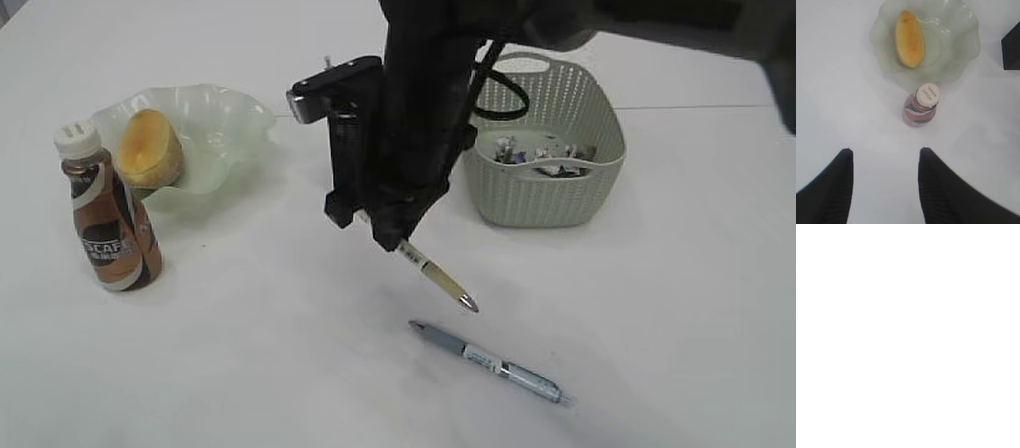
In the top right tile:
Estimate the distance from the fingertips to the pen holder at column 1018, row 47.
0.438 m.

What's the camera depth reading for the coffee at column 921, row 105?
0.326 m.

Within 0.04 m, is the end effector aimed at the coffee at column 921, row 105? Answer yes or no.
No.

